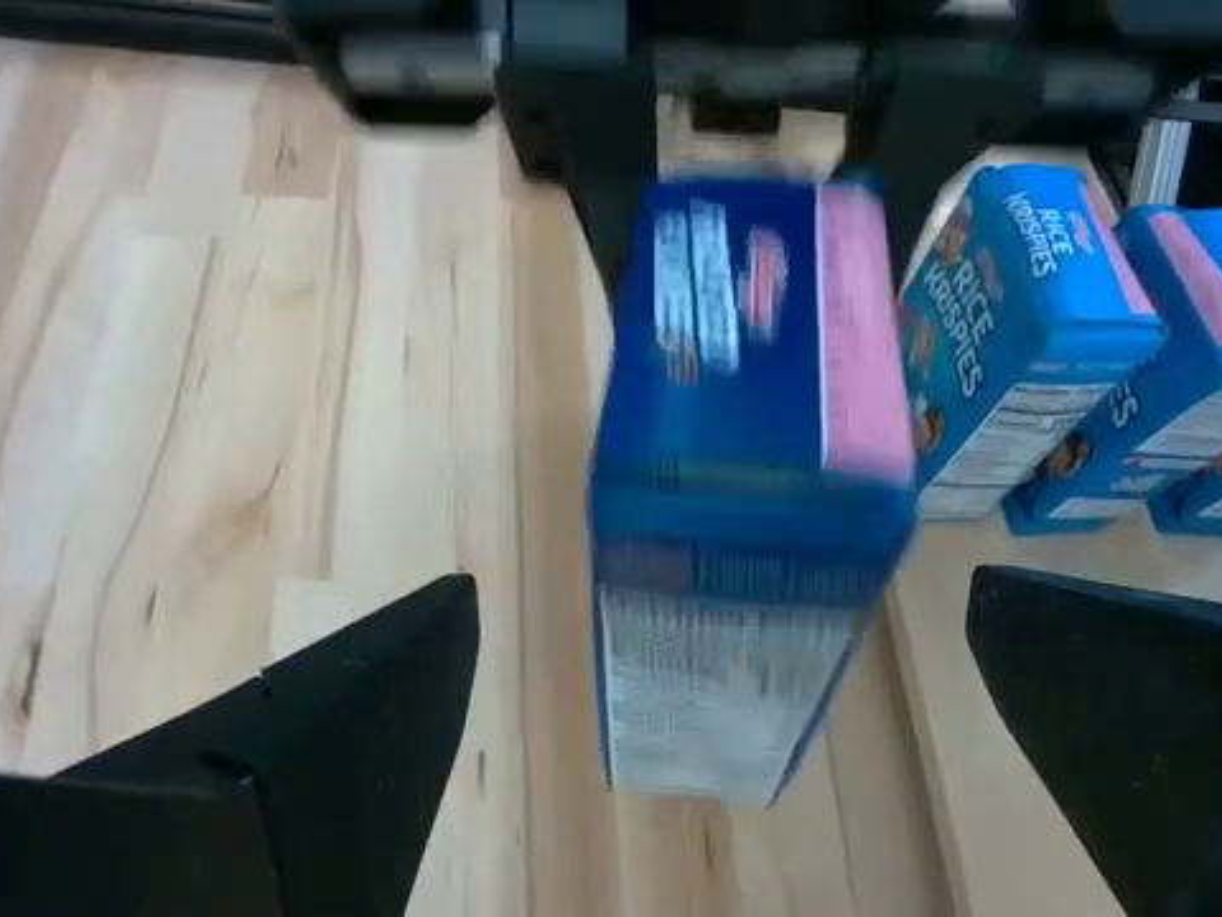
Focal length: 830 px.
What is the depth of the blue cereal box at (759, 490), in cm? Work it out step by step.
Actual size ~ 3.9 cm
Edges: (589, 490), (912, 490)
Size in the image = 912 - 589 = 323 px
Depth = focal length * actual size / size in the image = 830 * 3.9 / 323 = 10.0 cm
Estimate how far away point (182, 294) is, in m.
0.39
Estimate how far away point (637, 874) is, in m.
0.30
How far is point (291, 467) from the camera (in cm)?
35.8
